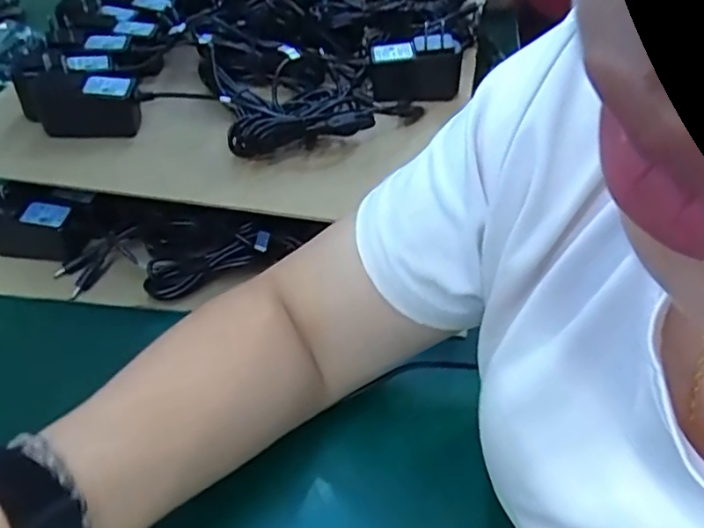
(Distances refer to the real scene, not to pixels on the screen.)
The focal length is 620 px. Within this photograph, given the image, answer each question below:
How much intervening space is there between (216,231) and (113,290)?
8.4 cm

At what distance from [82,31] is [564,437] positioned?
48.0 cm

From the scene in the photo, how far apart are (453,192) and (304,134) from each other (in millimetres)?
208

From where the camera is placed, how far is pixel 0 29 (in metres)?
0.707

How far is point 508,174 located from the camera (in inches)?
9.28

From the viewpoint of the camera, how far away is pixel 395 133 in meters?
0.484

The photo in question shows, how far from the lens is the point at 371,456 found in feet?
1.211

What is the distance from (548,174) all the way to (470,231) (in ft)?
0.140

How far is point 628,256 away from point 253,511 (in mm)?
248

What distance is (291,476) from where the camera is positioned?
14.05 inches

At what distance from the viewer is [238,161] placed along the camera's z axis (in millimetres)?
454

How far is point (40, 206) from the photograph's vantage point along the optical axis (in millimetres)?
456

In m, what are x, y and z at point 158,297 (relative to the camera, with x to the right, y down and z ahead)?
(-0.136, 0.024, 0.438)

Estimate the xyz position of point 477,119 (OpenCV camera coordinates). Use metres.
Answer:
(0.051, -0.059, 0.255)

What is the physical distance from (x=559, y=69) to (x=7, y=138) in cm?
42.9

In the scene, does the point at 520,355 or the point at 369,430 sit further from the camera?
the point at 369,430

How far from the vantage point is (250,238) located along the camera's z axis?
0.451 metres

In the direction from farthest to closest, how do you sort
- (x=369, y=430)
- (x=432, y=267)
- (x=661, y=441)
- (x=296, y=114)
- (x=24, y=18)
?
(x=24, y=18) > (x=296, y=114) > (x=369, y=430) > (x=432, y=267) > (x=661, y=441)

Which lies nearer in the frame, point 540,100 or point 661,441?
point 661,441

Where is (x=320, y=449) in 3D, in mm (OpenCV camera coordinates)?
(-18, 108, 365)

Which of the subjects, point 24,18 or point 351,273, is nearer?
point 351,273

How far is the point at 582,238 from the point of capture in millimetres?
220

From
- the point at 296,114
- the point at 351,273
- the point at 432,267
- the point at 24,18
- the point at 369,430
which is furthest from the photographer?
the point at 24,18
